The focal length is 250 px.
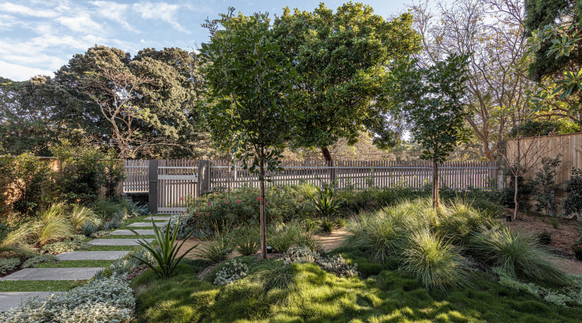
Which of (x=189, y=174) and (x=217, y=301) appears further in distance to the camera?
(x=189, y=174)

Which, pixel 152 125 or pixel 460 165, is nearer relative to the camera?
pixel 460 165

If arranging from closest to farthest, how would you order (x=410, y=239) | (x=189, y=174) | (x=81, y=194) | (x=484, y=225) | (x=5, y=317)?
1. (x=5, y=317)
2. (x=410, y=239)
3. (x=484, y=225)
4. (x=81, y=194)
5. (x=189, y=174)

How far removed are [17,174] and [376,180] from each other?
32.8 ft

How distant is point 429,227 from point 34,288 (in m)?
5.71

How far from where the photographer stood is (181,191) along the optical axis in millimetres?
8547

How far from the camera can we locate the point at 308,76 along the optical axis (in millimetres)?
10070

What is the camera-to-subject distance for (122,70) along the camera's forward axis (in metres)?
13.6

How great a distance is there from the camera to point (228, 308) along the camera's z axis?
8.22 feet

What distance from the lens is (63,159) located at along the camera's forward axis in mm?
6574

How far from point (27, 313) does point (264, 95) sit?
311cm

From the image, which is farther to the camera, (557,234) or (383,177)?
(383,177)

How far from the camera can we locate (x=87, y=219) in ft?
19.6

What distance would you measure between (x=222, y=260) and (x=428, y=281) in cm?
279

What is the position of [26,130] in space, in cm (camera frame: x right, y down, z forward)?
(-1526, -179, 1446)

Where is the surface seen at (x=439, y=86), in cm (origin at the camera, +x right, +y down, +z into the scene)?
(292, -146, 491)

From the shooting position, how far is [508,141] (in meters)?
7.89

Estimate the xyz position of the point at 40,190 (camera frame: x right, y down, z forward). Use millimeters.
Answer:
(-5528, 650, 5527)

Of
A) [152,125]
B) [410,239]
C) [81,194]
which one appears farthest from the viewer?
[152,125]

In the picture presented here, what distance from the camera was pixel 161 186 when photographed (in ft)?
28.0

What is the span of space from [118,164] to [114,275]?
245 inches

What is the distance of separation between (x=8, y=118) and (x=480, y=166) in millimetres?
23251

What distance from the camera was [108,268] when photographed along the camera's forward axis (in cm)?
355
